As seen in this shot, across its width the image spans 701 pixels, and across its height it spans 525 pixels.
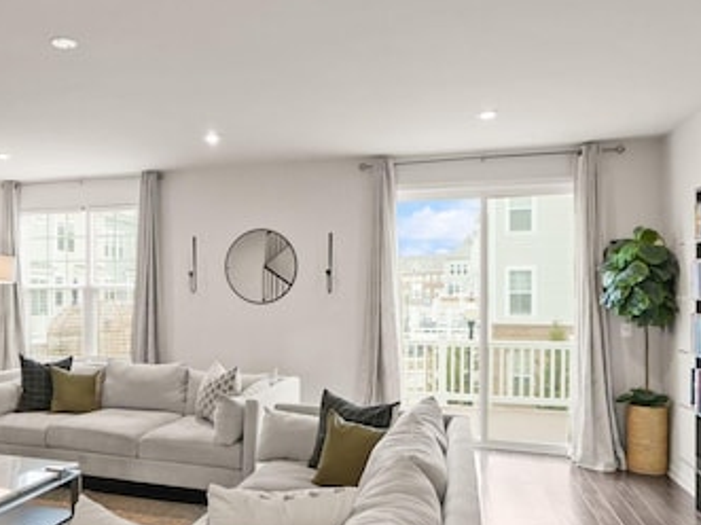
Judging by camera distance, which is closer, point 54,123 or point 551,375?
point 54,123

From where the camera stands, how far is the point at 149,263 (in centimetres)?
642

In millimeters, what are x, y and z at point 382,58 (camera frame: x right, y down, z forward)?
(140, -1053, 3625)

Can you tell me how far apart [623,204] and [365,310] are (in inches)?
87.2

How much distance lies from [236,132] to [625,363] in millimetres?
3620

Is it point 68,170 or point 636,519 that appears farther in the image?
point 68,170

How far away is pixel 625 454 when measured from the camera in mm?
5630

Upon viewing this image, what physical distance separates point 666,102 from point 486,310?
2.19 m

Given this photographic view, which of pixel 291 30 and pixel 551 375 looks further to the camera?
pixel 551 375

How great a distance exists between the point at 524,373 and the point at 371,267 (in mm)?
1612

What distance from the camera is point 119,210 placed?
6.82 metres

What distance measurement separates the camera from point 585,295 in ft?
19.2

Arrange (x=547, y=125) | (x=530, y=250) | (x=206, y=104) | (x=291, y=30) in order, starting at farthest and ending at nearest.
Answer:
1. (x=530, y=250)
2. (x=547, y=125)
3. (x=206, y=104)
4. (x=291, y=30)

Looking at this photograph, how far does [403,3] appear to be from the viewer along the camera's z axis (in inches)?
117

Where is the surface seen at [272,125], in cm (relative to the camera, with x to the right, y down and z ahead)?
(-59, -99, 491)

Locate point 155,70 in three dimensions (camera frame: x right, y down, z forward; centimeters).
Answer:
(-107, -105, 360)

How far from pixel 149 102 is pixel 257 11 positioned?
1.52m

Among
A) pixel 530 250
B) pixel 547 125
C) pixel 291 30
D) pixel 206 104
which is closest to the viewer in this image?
pixel 291 30

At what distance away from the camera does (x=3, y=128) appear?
15.2ft

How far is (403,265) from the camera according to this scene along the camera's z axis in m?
6.34

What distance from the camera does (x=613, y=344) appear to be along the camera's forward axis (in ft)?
19.3

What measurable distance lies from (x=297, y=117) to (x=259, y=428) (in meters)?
2.14

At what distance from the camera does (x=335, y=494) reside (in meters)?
2.01
